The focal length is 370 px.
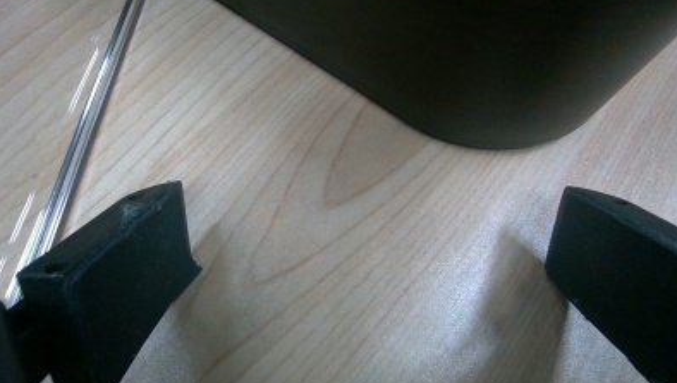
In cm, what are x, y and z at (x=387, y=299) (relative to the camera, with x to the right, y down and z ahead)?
(1.2, 2.7, 9.3)

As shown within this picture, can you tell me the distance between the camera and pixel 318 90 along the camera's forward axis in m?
0.118

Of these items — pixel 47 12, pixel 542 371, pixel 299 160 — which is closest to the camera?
pixel 542 371

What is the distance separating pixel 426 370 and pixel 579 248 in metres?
0.043

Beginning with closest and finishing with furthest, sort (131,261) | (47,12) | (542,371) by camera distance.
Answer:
1. (131,261)
2. (542,371)
3. (47,12)

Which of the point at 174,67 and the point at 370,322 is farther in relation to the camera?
the point at 174,67

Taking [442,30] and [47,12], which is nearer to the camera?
[442,30]

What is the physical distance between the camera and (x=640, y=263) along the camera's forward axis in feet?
0.212

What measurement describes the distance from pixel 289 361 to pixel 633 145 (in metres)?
0.116

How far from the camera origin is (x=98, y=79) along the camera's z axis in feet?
0.389

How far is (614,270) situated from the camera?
0.228ft

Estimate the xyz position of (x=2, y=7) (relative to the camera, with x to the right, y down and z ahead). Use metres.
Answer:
(-0.121, -0.066, 0.131)

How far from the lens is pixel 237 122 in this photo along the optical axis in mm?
113

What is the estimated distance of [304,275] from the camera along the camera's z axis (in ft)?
0.310

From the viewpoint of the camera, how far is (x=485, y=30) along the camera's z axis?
73 millimetres

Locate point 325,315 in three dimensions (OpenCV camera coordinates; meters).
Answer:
(-0.003, 0.030, 0.091)

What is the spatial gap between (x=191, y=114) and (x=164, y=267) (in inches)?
2.25

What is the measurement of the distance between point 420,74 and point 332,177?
1.42 inches

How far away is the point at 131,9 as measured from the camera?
13.2 centimetres

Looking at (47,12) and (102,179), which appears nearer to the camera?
(102,179)

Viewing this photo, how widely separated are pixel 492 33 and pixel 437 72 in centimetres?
1.7

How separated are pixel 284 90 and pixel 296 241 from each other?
0.164ft

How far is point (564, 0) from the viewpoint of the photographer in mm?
63
